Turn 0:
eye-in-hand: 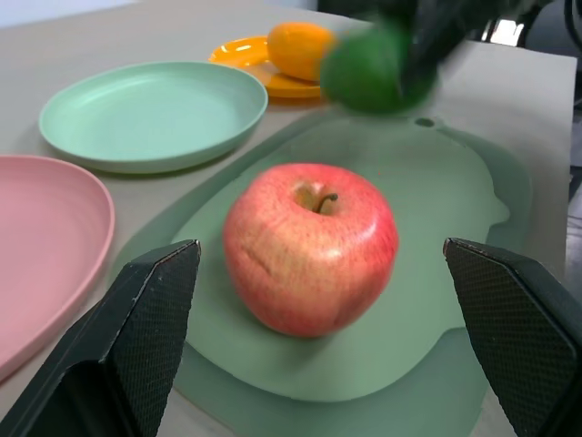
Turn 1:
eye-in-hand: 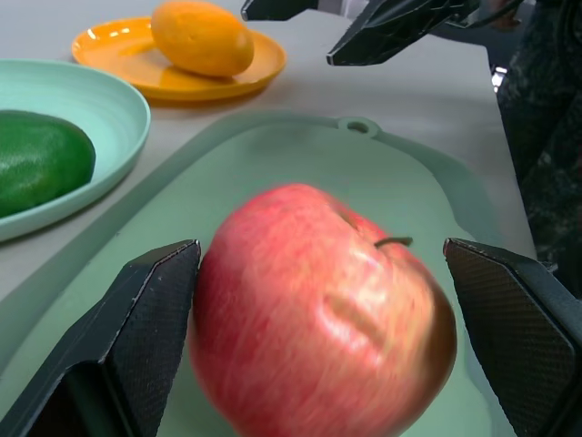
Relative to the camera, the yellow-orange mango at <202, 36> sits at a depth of 302 millimetres.
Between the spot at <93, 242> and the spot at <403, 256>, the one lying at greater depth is the spot at <93, 242>.
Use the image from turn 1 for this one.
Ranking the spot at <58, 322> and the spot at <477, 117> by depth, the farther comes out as the spot at <477, 117>.
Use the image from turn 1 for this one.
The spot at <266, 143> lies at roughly 265 millimetres from the camera.
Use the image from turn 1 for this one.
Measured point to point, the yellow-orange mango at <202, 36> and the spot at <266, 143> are 120 millimetres apart.
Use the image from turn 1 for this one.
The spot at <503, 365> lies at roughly 74 millimetres from the camera.
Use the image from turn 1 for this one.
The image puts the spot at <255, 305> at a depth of 78 millimetres.
